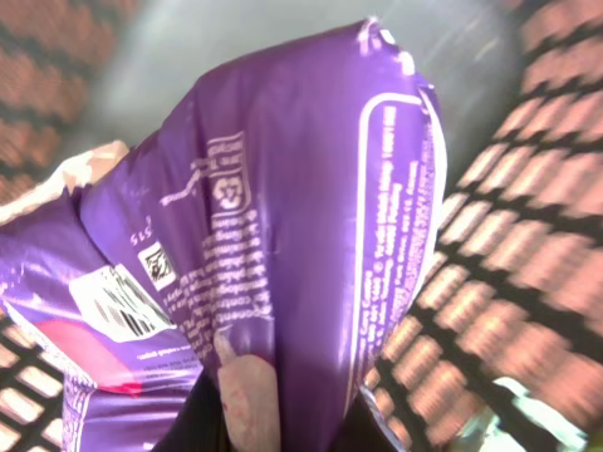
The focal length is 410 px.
1. Which is closer to where the photo was taken from, pixel column 347, row 117 or pixel column 14, row 347? Answer in a sentence.
Pixel column 347, row 117 is in front.
2. What's the extra depth of pixel column 184, row 40 beyond pixel column 331, row 78? Answer in a sentence.
It's 197 mm farther away.
3. I need the actual distance from the purple packet @ column 275, row 251 to pixel column 279, row 195, not the on-screen one. Tell me briefly.
Looks like 10 mm.
4. I'd like the distance from the camera to the purple packet @ column 275, row 251. Tell me briefly.
73 mm from the camera.
5. From this vantage point, how far off is pixel column 266, row 324? Answer in a sentence.
Its depth is about 70 mm.
6. Give me the direct distance from pixel column 14, row 347 to pixel column 184, row 40. Tell me briefly.
Roughly 228 mm in a straight line.
7. Does the gap between the lens and pixel column 279, row 195 exceed 160 mm? Answer yes or no.
no
8. At what distance from the camera does pixel column 362, row 142 appear? Answer in a sentence.
The camera is 69 mm from pixel column 362, row 142.
